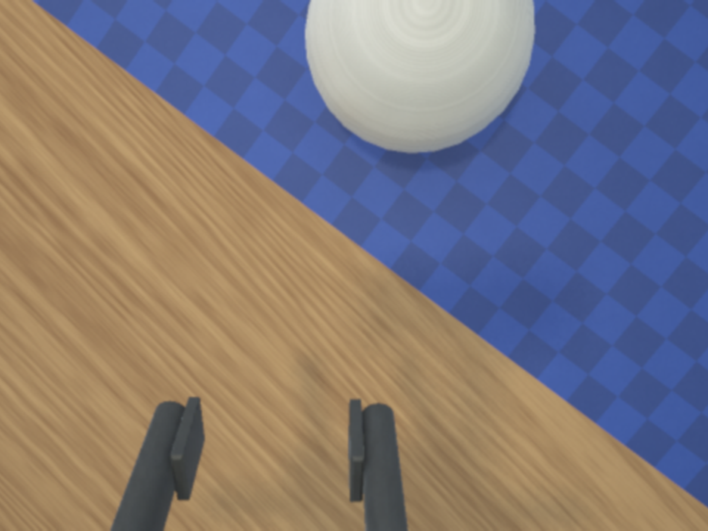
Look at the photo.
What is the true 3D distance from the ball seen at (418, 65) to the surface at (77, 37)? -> 14.6cm
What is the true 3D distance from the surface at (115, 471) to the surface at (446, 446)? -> 13.5cm
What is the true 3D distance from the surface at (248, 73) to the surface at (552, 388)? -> 16.8cm
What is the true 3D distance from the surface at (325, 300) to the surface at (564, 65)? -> 12.5cm
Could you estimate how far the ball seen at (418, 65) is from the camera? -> 16.2cm
